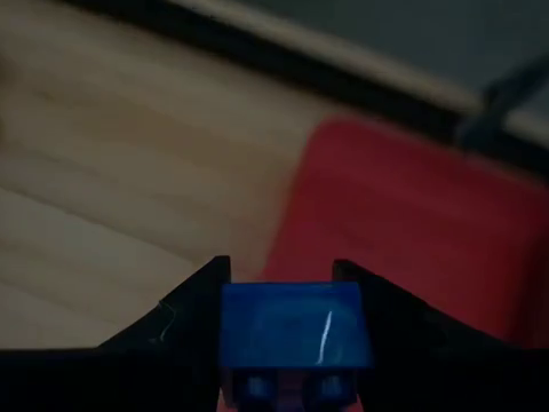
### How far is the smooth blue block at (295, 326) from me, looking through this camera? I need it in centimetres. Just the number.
7

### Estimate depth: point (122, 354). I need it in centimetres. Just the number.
4

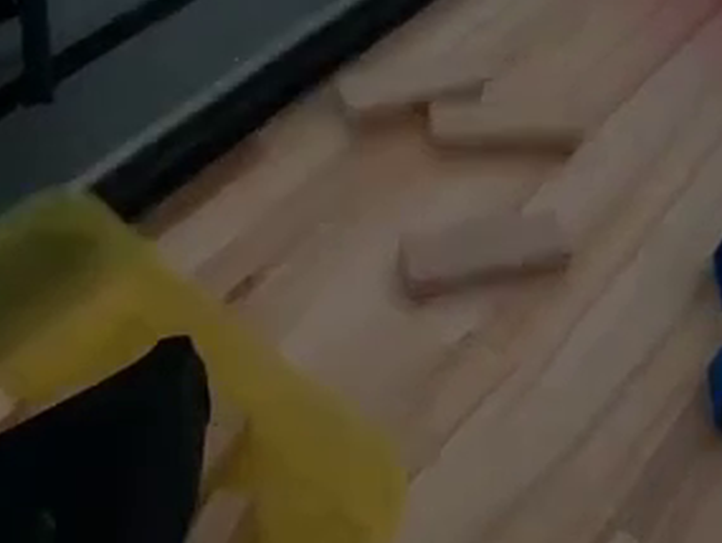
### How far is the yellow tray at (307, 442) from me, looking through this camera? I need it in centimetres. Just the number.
31

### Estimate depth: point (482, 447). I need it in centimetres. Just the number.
33

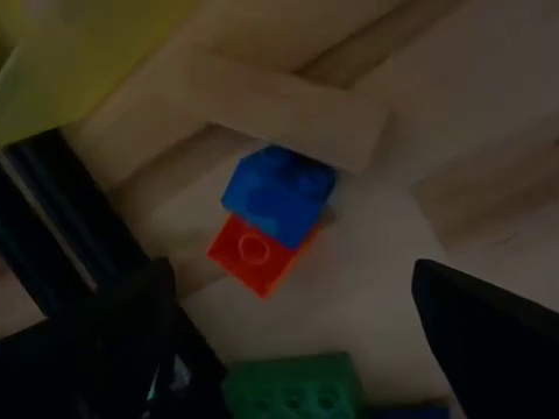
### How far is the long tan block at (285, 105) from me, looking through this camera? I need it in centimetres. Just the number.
14

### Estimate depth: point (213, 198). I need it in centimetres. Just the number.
17

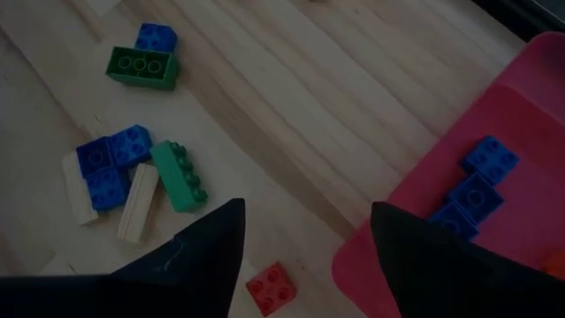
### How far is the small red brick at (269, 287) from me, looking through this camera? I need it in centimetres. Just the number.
26

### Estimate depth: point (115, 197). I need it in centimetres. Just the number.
29

